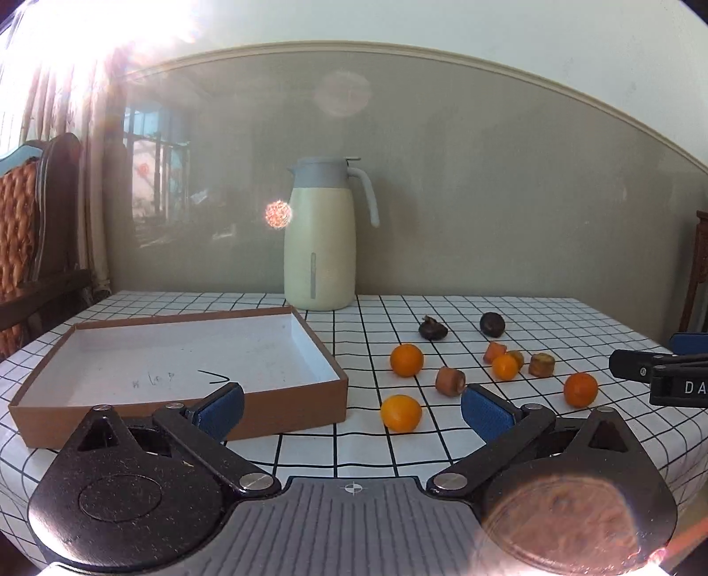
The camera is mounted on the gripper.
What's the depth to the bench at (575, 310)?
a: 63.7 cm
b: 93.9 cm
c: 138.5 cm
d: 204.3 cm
a: 63.7 cm
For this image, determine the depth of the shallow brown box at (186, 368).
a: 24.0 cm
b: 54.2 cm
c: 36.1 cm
c: 36.1 cm
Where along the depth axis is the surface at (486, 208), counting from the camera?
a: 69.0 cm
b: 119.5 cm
a: 69.0 cm
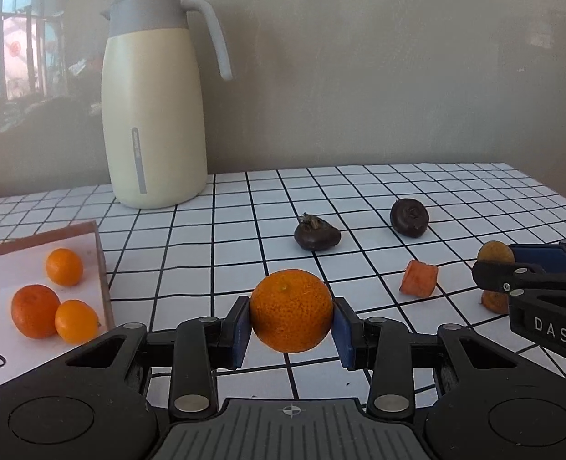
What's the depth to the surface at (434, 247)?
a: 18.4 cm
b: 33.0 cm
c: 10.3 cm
b: 33.0 cm
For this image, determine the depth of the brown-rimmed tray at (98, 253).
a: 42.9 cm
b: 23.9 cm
b: 23.9 cm
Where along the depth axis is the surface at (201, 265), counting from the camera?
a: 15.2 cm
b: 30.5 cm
b: 30.5 cm
